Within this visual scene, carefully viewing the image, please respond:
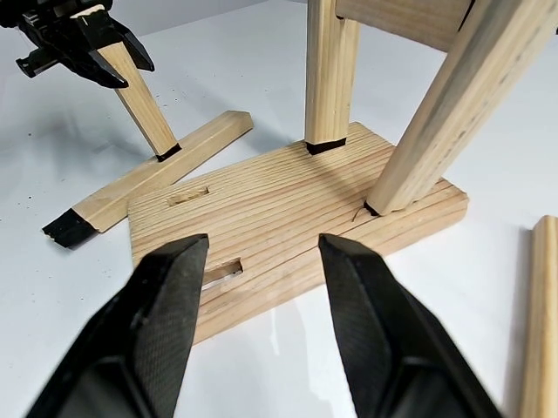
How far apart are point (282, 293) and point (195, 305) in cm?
8.4

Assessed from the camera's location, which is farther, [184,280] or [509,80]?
[509,80]

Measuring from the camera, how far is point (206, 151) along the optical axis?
0.28 meters

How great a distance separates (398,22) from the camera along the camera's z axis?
0.454 feet

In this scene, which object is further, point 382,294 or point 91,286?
point 91,286

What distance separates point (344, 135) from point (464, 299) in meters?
0.15

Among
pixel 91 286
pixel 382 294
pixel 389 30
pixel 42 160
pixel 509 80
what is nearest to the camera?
pixel 382 294

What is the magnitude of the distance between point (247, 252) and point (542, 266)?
17.7cm

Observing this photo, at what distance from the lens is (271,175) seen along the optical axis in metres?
0.23

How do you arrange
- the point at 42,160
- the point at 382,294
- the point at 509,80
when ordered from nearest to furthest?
the point at 382,294 → the point at 509,80 → the point at 42,160

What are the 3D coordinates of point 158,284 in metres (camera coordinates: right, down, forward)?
(-0.029, 0.015, 0.066)

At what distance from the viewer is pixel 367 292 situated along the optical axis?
63 mm

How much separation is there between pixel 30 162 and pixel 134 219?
0.793 ft

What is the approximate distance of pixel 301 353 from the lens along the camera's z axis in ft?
0.50

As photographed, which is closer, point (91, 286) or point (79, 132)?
point (91, 286)

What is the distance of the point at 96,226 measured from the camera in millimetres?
229

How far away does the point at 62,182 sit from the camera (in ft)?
0.97

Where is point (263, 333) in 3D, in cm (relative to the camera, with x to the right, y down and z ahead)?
(-0.6, 6.8, 16.3)

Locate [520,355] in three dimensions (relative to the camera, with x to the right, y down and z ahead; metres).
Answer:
(0.131, 0.070, 0.139)

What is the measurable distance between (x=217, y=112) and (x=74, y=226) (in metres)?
0.23

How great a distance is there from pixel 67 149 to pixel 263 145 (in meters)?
0.26

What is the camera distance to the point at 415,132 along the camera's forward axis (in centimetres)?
13.8

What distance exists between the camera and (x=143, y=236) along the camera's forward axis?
197 mm
